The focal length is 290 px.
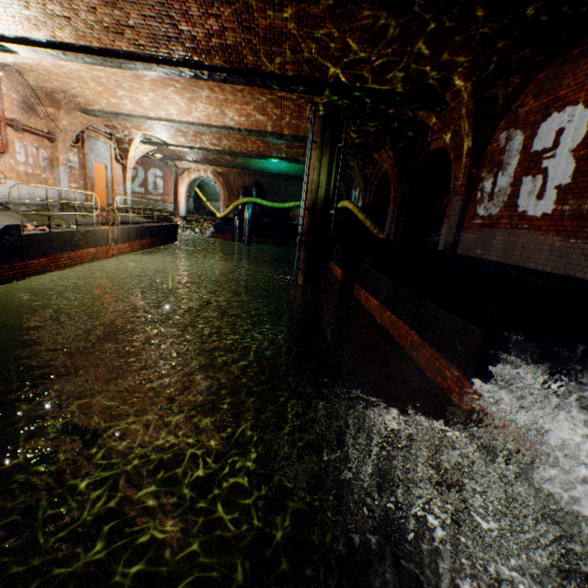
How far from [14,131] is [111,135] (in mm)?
5818

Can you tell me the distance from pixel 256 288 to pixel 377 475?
19.6 metres

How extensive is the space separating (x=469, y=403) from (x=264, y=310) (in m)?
17.6

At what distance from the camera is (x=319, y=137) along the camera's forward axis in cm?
977

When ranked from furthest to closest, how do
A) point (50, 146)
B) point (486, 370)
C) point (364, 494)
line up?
point (50, 146), point (364, 494), point (486, 370)

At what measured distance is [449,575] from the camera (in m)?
2.12

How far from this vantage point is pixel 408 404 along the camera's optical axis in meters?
5.75

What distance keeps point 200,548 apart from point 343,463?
3.58 m

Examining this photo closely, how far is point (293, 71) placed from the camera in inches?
270

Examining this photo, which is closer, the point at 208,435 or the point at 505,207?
the point at 505,207

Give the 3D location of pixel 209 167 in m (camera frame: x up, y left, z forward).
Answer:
(10.77, 7.17, 25.06)

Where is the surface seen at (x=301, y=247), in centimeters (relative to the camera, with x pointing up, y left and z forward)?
(172, -29, 1088)

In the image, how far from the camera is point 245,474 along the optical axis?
297 inches

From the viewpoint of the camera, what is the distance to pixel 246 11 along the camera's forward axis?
5.41 metres

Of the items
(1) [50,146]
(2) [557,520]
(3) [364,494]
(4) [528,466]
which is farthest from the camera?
(1) [50,146]

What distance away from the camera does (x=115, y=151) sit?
1574 cm

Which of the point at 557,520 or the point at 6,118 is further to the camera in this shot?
the point at 6,118

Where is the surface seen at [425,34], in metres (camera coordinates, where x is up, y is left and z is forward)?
(4.87, -2.47, 5.52)

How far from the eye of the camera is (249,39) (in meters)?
6.08

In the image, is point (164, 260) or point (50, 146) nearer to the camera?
point (50, 146)

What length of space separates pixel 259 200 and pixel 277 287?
7309 mm

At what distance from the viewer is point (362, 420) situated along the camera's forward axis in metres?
8.30

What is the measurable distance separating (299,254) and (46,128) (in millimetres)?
10895
